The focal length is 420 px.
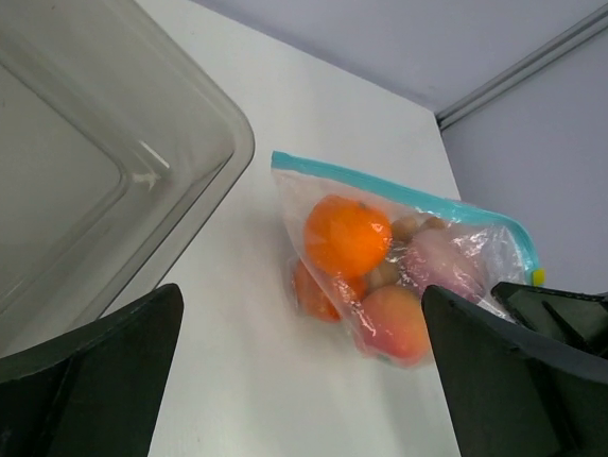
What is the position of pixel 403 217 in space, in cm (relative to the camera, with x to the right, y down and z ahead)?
(8.0, -0.9, 33.1)

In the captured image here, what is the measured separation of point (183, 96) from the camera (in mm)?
352

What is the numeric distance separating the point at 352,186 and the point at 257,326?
171 mm

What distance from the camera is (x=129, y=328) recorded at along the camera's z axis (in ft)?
0.344

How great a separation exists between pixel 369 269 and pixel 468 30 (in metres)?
0.514

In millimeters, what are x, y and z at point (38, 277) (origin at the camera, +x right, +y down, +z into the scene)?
(-192, 36, 299)

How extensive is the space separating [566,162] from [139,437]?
816 mm

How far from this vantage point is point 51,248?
312 mm

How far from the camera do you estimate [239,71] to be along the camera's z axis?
517mm

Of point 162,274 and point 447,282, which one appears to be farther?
point 447,282

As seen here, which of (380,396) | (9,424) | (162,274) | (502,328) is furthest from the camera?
(380,396)

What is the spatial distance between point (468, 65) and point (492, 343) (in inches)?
30.52

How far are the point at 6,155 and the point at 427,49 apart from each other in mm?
614

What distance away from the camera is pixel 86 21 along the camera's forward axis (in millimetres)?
337

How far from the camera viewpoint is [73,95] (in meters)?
0.362

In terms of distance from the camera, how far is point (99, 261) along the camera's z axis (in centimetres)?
33.0

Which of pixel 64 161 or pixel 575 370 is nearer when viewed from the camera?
pixel 575 370

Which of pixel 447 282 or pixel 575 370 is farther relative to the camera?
pixel 447 282

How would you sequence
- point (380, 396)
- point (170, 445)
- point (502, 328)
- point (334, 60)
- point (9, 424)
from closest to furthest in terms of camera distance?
point (9, 424) < point (502, 328) < point (170, 445) < point (380, 396) < point (334, 60)

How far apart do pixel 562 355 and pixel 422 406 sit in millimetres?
479

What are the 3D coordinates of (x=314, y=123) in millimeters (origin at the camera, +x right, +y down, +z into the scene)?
(15, -144, 576)

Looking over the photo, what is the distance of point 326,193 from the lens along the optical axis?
0.337 metres

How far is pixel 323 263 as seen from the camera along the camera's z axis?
1.142 ft
